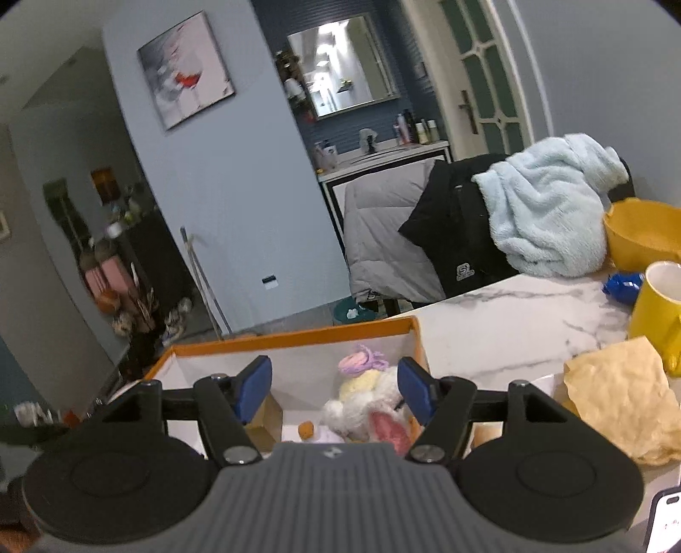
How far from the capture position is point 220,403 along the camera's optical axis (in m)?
0.076

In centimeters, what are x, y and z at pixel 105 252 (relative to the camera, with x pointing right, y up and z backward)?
(-203.8, 30.1, -227.2)

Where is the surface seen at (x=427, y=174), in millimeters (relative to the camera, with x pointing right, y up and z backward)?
(220, 269, -710)

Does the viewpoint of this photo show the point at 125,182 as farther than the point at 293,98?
Yes

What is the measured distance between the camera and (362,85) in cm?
193.5

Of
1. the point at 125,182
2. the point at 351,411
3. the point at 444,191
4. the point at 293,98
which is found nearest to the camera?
the point at 351,411

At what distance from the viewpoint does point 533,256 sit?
16.62 inches

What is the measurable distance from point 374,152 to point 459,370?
2020 mm

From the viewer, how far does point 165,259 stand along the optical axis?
2.930 m

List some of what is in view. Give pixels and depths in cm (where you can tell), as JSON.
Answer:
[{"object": "yellow bowl", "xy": [642, 234]}, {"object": "yellow mug", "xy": [659, 306]}, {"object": "blue towel", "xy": [549, 212], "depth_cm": 41.4}, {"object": "bunny", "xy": [366, 400], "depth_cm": 23.6}, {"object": "box", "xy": [298, 338], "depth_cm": 29.8}]

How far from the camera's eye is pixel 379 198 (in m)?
0.791

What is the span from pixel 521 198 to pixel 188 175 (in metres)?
1.671

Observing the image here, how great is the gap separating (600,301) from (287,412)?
0.440 m

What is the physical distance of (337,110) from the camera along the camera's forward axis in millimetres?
1936

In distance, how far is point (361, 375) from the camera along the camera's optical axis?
267 millimetres

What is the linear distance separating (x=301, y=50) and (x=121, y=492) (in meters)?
2.425

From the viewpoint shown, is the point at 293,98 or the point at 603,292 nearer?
the point at 603,292

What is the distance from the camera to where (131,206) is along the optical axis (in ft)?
9.189
